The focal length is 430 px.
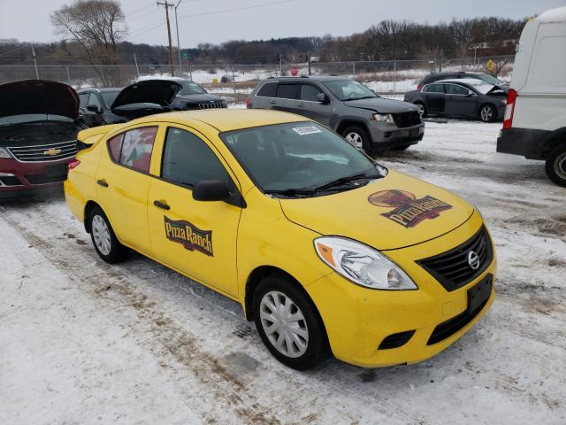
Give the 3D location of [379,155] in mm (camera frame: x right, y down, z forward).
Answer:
(2229, -1313, 9953)

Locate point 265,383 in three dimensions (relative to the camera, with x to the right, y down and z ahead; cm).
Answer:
(-11, 112, 282)

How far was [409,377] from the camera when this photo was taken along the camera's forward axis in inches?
111

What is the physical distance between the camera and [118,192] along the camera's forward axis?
415 cm

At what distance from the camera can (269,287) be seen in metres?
2.84

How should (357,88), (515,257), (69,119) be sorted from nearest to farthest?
1. (515,257)
2. (69,119)
3. (357,88)

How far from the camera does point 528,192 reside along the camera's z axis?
6.62 metres

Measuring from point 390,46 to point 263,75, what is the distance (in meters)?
30.9

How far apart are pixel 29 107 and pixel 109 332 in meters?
5.84

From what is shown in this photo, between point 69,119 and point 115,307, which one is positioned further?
point 69,119

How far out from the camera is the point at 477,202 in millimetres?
6230

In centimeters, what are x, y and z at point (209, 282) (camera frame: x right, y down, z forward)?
(-58, 55, 341)

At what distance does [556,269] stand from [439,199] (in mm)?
1796

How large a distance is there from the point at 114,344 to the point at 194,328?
60 cm

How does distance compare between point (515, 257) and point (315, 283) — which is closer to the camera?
point (315, 283)

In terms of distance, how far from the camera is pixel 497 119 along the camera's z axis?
14.0 metres

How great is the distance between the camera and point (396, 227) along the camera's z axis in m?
2.71

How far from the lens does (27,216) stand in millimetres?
6586

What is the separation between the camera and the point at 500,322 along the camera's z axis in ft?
11.0

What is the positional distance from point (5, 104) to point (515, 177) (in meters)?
8.78

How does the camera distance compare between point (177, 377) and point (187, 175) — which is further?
point (187, 175)

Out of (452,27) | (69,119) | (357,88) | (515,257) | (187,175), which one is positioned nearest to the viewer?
(187,175)

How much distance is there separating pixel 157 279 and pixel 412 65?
102ft
